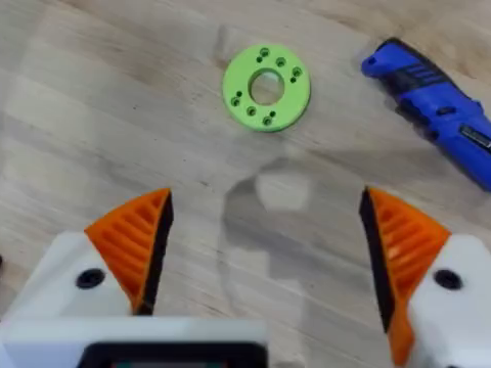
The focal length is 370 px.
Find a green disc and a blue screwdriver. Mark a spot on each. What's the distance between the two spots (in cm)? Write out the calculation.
Green disc: pixel (261, 59), depth ≈ 38.2 cm
Blue screwdriver: pixel (434, 103), depth ≈ 34.7 cm
Offset in the image plane ≈ 16.8 cm
Depth offset = 38.2 − 34.7 = 3.5 cm
Straight-line distance = √(offset in the image plane² + depth offset²) = √(16.8² + 3.5²) = 17.2 cm
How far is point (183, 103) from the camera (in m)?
0.41
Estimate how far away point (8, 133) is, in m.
0.42
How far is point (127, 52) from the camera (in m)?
0.41
